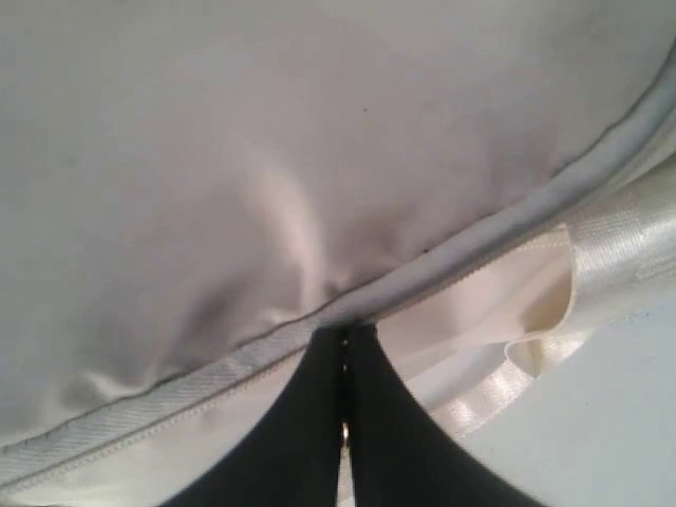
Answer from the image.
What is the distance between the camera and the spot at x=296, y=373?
roughly 95 mm

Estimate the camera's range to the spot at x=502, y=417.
roughly 264 mm

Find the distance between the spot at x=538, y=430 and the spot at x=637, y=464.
roughly 49 mm

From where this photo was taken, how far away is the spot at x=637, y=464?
roughly 257 mm

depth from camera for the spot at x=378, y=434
roughly 77 mm

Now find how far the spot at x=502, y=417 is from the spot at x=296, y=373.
roughly 204 mm

